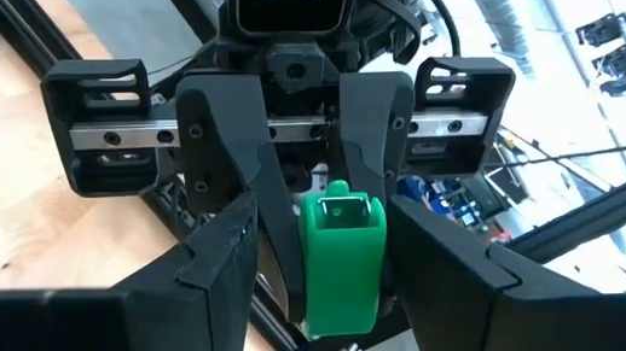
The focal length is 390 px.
Q1. In the left-right direction, how far is the small bright green block from the fingers?
A1. Right 0.4 cm

Q2. What's the z-distance of the small bright green block from the camera?
A2. 9.4 cm

